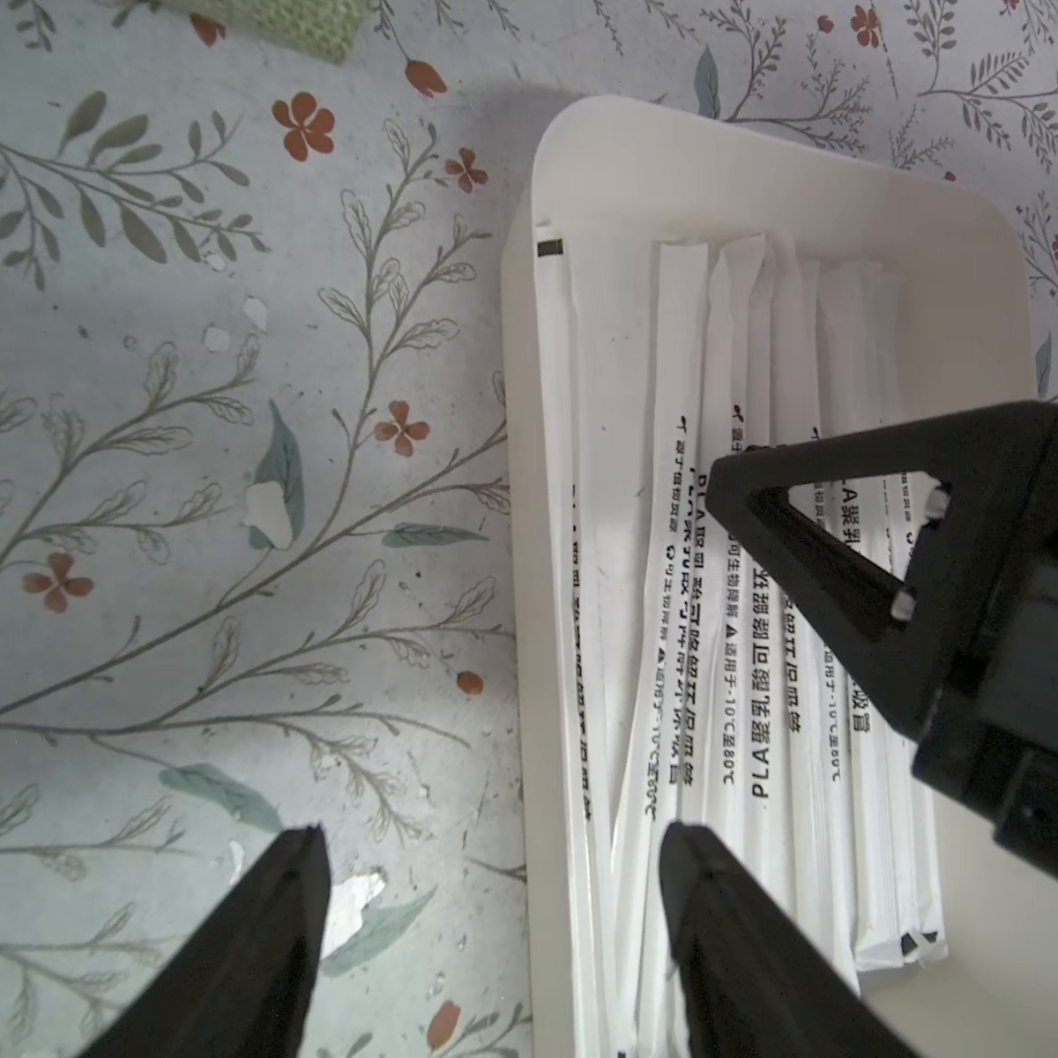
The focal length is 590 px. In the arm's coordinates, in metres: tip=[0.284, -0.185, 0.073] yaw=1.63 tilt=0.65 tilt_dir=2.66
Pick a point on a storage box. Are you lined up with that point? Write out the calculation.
Storage box: pixel (666, 174)
Where the gripper would land if lowered straight down: (422, 746)
Offset right in the picture ~ 0.064 m
Offset up in the picture ~ 0.147 m
Picture right, in the arm's axes = (cos(yaw), sin(yaw)) = (cos(1.63), sin(1.63)) = (-0.059, 0.998)
Picture up, in the arm's axes = (-sin(yaw), cos(yaw)) = (-0.998, -0.059)
Move = offset right * picture right + offset up * picture up = 0.064 * (-0.059, 0.998) + 0.147 * (-0.998, -0.059) = (-0.150, 0.055) m
Target = tip + move = (0.284, -0.185) + (-0.150, 0.055) = (0.134, -0.130) m
Distance to move = sqrt((-0.150)**2 + 0.055**2) = 0.160 m
Lined up (within 0.02 m)? 0.160 >= 0.02, so no
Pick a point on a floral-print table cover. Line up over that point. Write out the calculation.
Floral-print table cover: pixel (130, 288)
Where the gripper would land if lowered straight down: (422, 746)
Offset right in the picture ~ -0.070 m
Offset up in the picture ~ 0.105 m
Picture right, in the arm's axes = (cos(yaw), sin(yaw)) = (cos(1.63), sin(1.63)) = (-0.059, 0.998)
Picture up, in the arm's axes = (-sin(yaw), cos(yaw)) = (-0.998, -0.059)
Move = offset right * picture right + offset up * picture up = -0.070 * (-0.059, 0.998) + 0.105 * (-0.998, -0.059) = (-0.101, -0.076) m
Target = tip + move = (0.284, -0.185) + (-0.101, -0.076) = (0.183, -0.261) m
Distance to move = sqrt((-0.101)**2 + (-0.076)**2) = 0.126 m
Already lined up (within 0.02 m)? 0.126 >= 0.02, so no
